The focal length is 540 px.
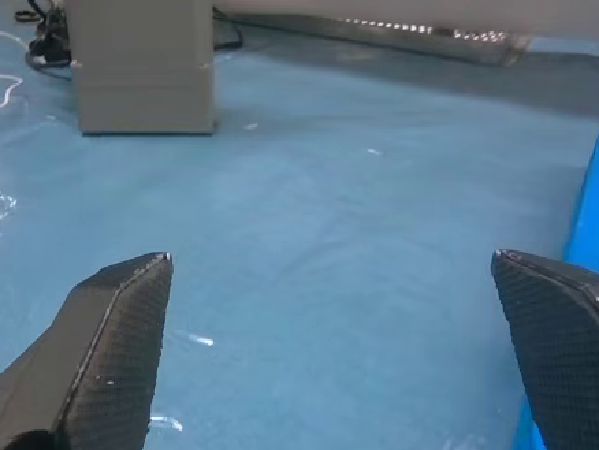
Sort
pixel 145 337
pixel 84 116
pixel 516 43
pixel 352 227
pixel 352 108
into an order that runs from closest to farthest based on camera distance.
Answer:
pixel 145 337, pixel 352 227, pixel 84 116, pixel 352 108, pixel 516 43

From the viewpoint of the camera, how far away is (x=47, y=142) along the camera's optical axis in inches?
18.40

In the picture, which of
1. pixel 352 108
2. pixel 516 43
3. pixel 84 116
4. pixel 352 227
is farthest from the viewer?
pixel 516 43

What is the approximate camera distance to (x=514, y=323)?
9.9 cm

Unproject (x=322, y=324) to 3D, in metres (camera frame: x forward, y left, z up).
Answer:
(0.275, -0.012, -0.051)

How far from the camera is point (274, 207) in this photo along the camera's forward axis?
0.382m

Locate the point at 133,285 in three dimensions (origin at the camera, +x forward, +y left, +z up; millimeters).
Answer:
(84, 26, -10)

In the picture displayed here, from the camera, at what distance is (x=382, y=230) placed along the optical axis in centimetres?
36.0

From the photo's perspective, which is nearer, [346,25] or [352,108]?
[352,108]

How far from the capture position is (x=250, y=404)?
22.9 cm

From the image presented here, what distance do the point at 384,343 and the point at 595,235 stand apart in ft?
0.359

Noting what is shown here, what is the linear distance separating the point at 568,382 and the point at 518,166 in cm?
41.3

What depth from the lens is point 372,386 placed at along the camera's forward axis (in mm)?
241

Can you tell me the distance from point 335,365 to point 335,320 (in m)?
0.032

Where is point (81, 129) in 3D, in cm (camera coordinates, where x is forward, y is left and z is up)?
(48.1, 19.8, 8.8)

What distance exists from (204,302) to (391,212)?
0.516 ft

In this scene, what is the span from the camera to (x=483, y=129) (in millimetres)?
534

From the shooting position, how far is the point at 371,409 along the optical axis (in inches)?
9.05

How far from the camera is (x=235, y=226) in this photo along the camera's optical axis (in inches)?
14.00

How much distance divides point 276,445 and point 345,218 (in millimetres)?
189

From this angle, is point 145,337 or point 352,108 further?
point 352,108

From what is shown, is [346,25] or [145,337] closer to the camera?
[145,337]

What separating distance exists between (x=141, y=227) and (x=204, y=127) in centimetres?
17.4
